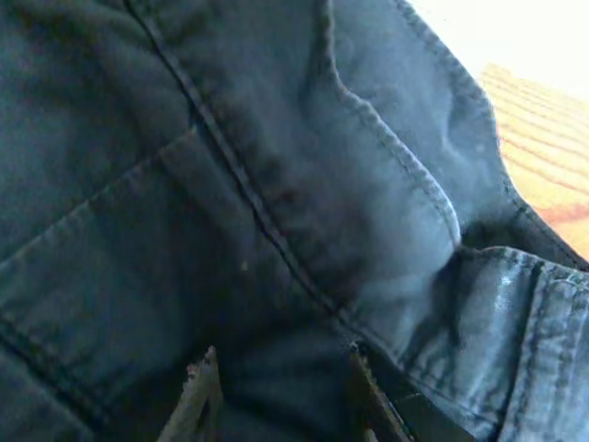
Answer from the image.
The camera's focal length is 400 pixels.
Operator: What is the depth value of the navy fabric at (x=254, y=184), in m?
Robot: ~0.141 metres
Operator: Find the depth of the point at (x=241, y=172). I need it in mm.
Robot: ~141 millimetres
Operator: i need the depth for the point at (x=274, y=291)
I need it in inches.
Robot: ~5.6 inches
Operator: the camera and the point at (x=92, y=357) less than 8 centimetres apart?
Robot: Nope
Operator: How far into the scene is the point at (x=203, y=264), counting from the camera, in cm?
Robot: ~13.8 centimetres
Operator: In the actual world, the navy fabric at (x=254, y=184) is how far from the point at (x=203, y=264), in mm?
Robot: ~33 millimetres
